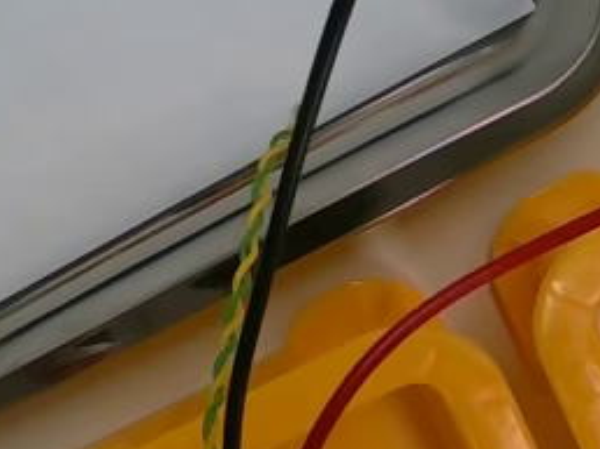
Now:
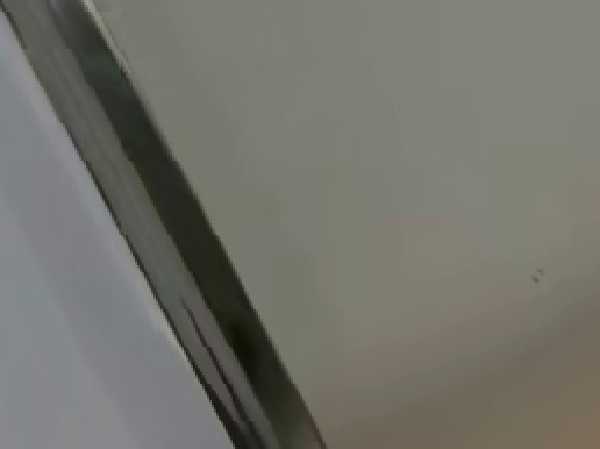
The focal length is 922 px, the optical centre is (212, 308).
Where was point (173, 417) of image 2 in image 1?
out of view
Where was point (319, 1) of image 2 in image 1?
out of view
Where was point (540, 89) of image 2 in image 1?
out of view
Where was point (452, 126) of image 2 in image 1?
out of view
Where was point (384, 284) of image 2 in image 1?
out of view
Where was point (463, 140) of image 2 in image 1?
out of view
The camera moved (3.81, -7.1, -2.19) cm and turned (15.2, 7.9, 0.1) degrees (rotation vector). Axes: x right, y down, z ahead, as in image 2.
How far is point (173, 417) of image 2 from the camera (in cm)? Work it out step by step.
Match in image 1: out of view, so can't triangulate
Depth by eye ≈ 29.5 cm
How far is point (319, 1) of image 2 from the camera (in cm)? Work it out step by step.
Match in image 1: out of view, so can't triangulate
Depth by eye ≈ 29.5 cm
